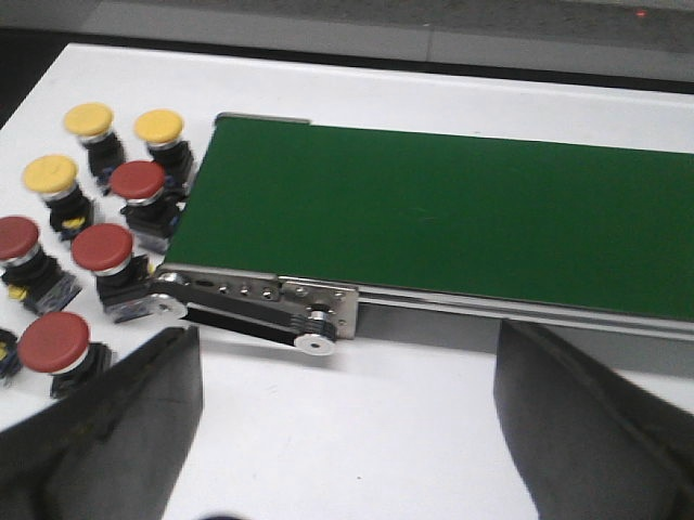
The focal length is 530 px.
- What gripper opening do I need for the yellow cap at (159, 125)? Answer in centimetres.
- About 4 centimetres
- From the camera, how far is the red button at (54, 341)? Answer in centimetres.
- About 30 centimetres
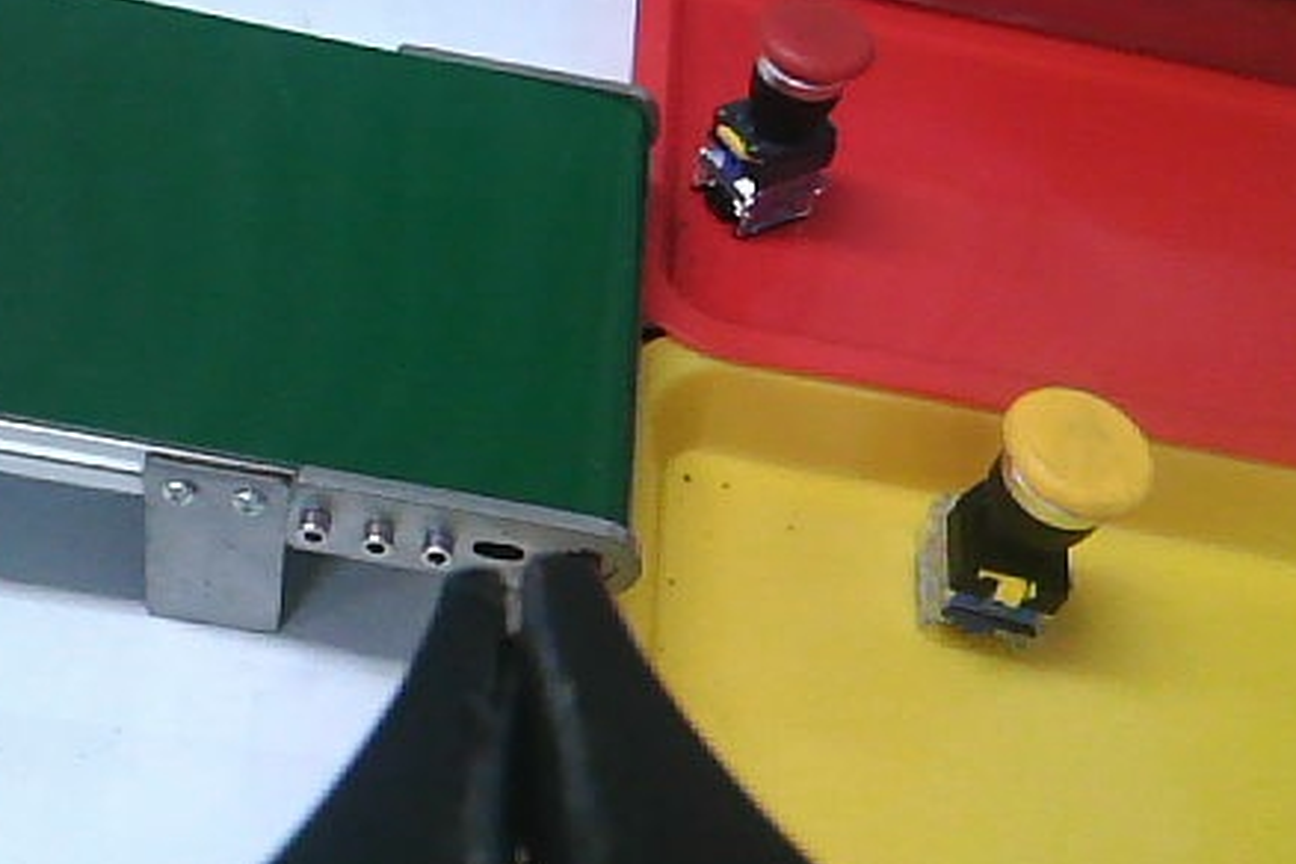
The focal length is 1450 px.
- From the camera, how far is the red tray at (1170, 190)? Answer in centimetres.
- About 55 centimetres
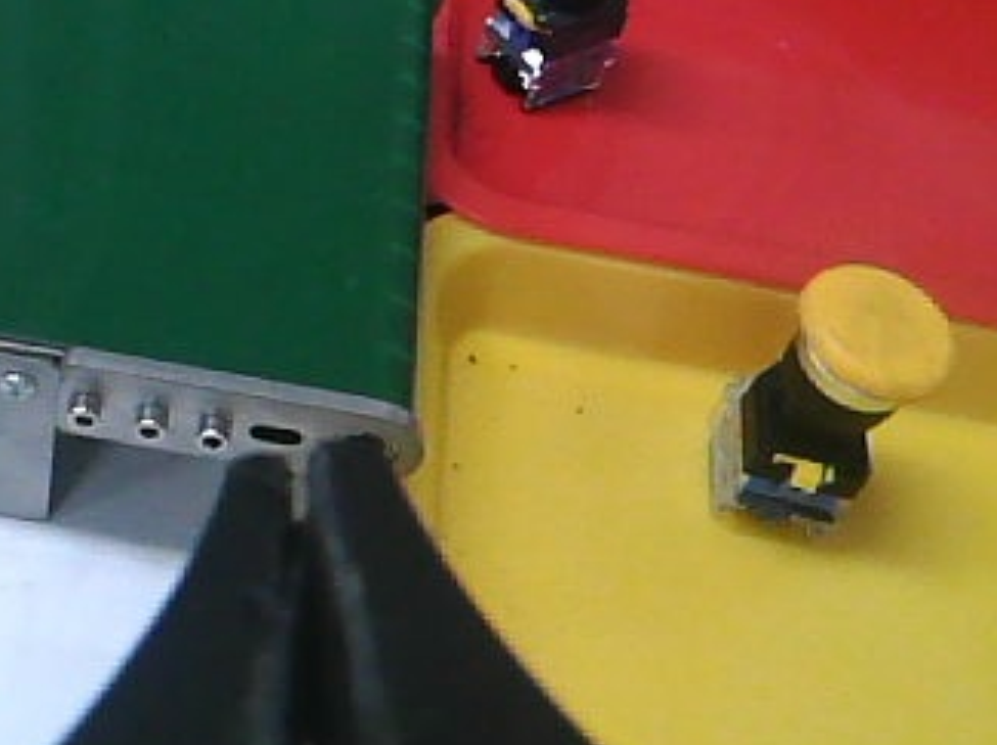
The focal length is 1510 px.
- From the camera, how far is the yellow tray at (995, 700)? Answer in centimetres.
- About 38 centimetres
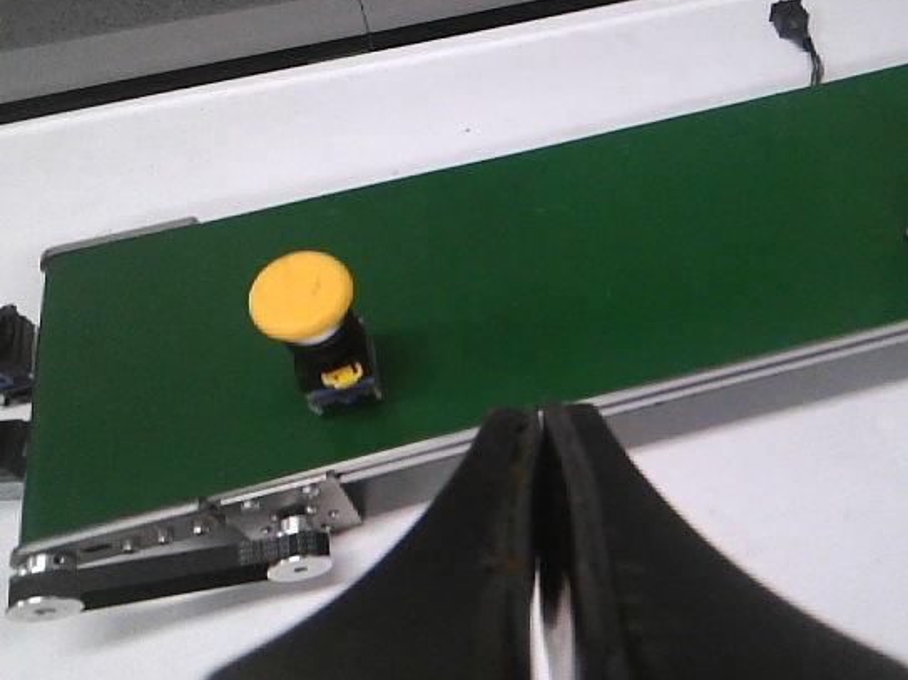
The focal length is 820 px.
- From the camera, how far is the yellow cap at (303, 293)? Answer in centimetres.
- About 30 centimetres
